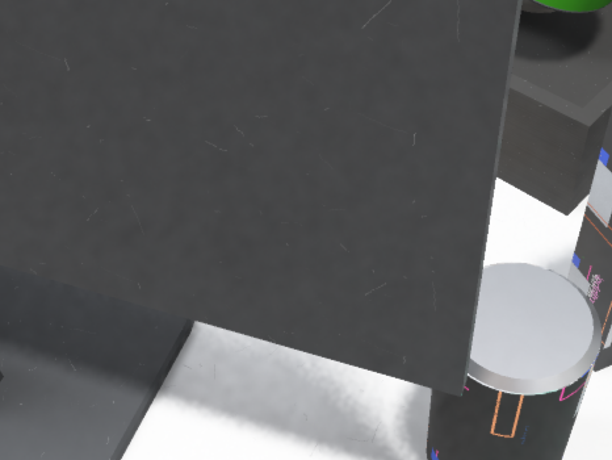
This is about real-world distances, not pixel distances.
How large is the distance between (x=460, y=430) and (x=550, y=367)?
0.059 m

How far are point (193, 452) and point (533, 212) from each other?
0.844 ft

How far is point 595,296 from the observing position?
46.0 centimetres

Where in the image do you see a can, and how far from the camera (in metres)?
(515,391), 0.350 metres

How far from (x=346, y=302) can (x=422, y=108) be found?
102 millimetres

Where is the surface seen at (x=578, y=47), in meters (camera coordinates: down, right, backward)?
(-0.133, 0.200, -0.666)

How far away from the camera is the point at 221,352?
20.15 inches

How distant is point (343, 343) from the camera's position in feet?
1.146

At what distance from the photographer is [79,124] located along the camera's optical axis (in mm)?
308

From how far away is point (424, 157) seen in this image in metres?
0.260

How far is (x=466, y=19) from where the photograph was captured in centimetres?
22.1

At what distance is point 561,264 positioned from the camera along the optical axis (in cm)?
53.9

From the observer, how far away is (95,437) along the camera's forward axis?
0.470 meters

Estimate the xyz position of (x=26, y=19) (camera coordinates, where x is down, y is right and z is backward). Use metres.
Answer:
(-0.064, -0.085, -0.279)

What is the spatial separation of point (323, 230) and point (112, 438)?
0.740 feet
